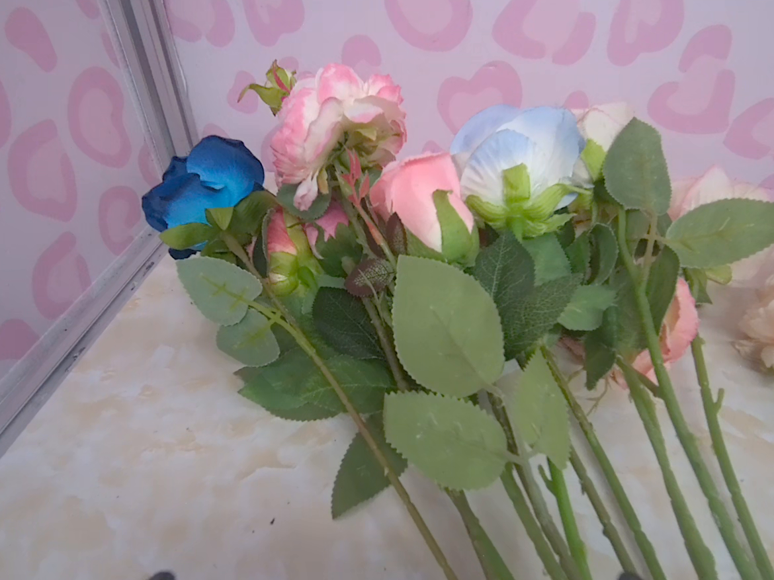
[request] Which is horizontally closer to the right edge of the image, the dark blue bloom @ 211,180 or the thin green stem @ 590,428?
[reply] the thin green stem
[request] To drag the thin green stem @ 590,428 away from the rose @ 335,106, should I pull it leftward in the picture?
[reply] no
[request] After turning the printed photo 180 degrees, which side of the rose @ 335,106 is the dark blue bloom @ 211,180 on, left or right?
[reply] right
